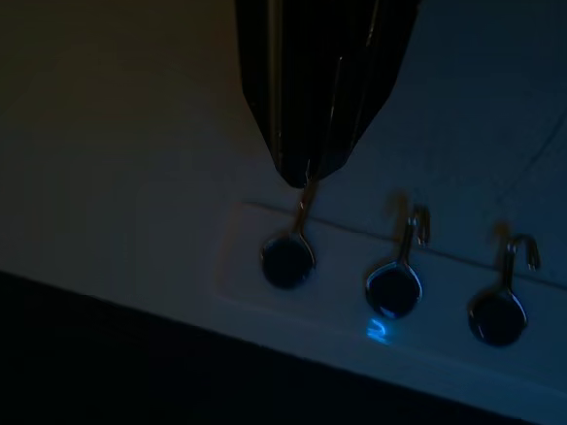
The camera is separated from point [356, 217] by 15.3 cm.
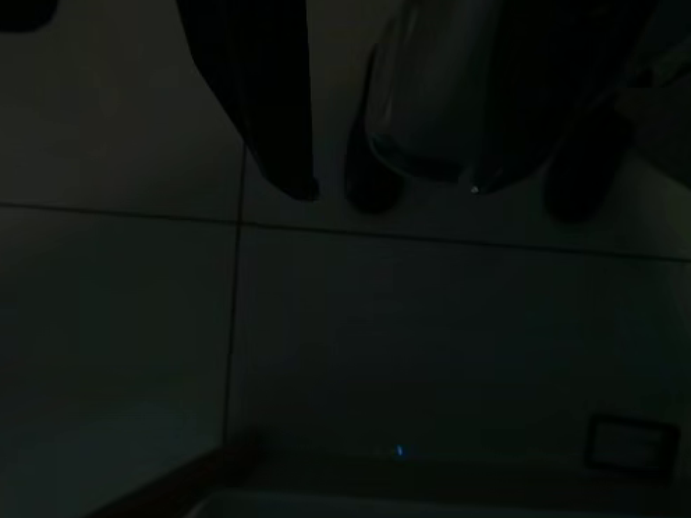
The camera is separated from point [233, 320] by 64.9 cm.
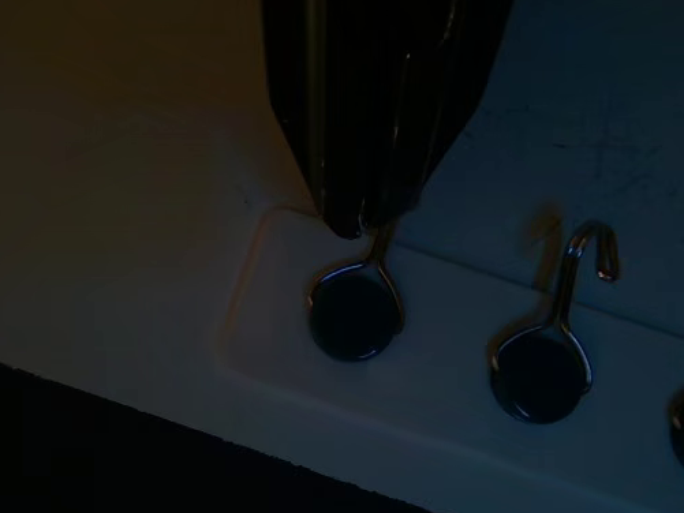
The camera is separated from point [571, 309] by 12.1 cm.
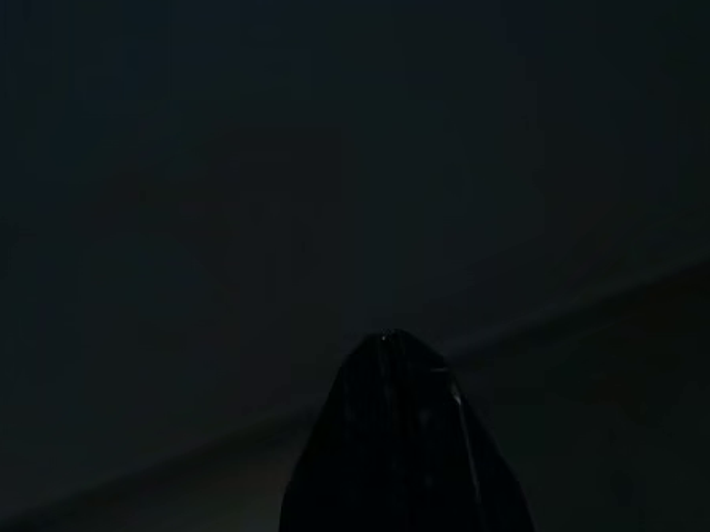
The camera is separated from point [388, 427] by 8.1 cm.
